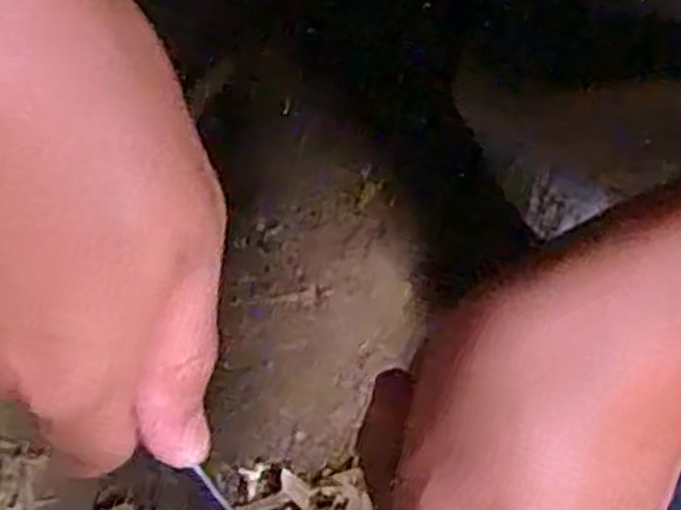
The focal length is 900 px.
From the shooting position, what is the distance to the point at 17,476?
38.8 centimetres

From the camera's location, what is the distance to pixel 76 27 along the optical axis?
16.2 cm

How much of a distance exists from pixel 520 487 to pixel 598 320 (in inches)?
1.51

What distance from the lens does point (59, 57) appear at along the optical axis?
0.528 ft

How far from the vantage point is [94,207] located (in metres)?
0.169

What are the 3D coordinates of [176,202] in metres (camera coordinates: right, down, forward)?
(-0.033, -0.010, 0.180)

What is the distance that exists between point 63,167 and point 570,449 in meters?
0.115

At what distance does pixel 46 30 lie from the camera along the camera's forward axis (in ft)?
0.523

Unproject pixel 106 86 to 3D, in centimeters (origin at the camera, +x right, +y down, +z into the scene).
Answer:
(-4.3, -3.1, 16.7)

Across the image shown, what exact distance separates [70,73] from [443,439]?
10.4cm

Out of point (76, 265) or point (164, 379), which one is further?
point (164, 379)

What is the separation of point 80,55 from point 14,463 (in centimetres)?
27.5

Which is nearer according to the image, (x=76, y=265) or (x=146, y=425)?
(x=76, y=265)

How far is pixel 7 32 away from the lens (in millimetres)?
156

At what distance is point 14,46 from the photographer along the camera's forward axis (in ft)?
0.515

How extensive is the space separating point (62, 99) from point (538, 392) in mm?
109

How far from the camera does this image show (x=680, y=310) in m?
0.178

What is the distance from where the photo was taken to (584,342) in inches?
7.18

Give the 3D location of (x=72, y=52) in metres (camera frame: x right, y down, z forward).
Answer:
(-0.048, -0.036, 0.162)

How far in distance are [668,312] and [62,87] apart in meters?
0.124

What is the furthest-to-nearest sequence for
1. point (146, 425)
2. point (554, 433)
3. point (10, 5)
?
point (146, 425) > point (554, 433) > point (10, 5)

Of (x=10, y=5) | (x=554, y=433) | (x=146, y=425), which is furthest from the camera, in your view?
(x=146, y=425)

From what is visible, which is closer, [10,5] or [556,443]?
[10,5]
